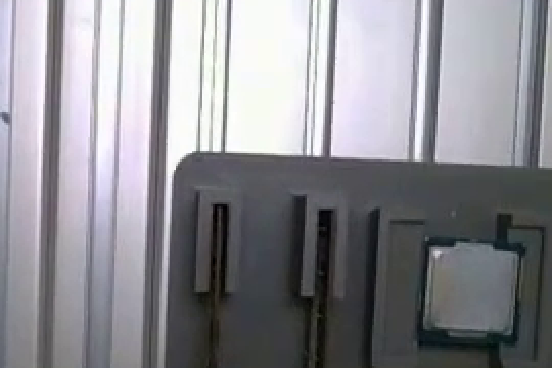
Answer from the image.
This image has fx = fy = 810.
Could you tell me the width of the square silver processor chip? The width across the square silver processor chip works out to 0.032 metres.
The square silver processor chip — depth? Along the camera's viewing axis, the square silver processor chip is 0.283 metres out.
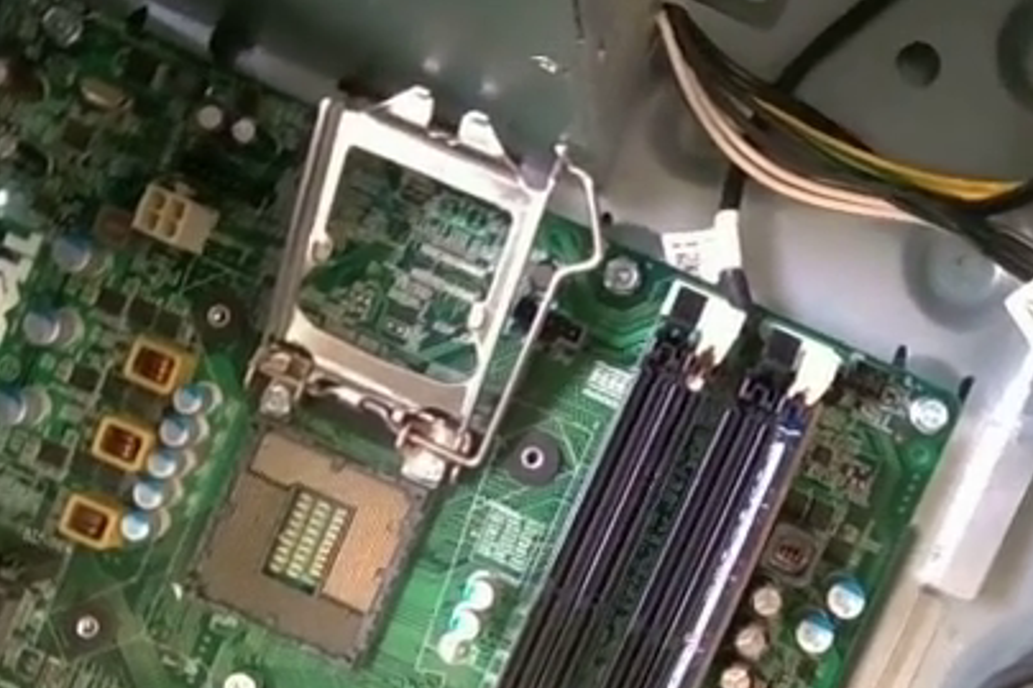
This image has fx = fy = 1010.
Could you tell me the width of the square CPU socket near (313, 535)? The width across the square CPU socket near (313, 535) works out to 0.040 metres.
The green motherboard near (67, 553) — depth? Along the camera's viewing axis, the green motherboard near (67, 553) is 0.224 metres out.
